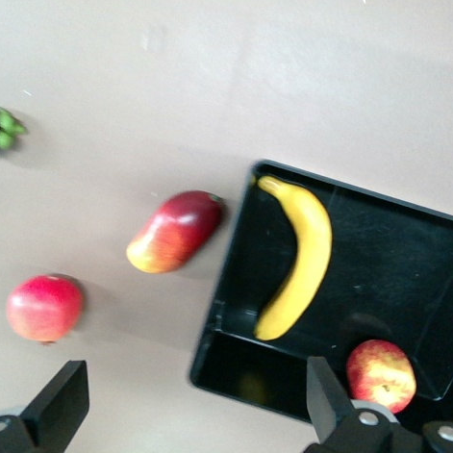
What's the red pomegranate's width in mm? Roughly is fine.
82
what is distance between the box at [417, 270] and the banana at [300, 254]
Use mm. Roughly is fine.
143
What's the straight distance from the apple at [380, 373] over to the red pomegranate at [45, 307] in mm? Roughly is fine.
376
